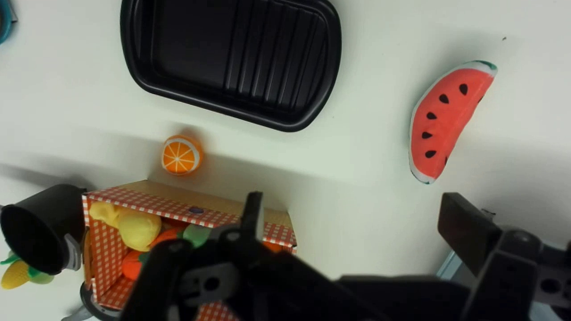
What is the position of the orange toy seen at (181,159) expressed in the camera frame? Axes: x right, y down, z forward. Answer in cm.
(-13.6, -0.2, 42.0)
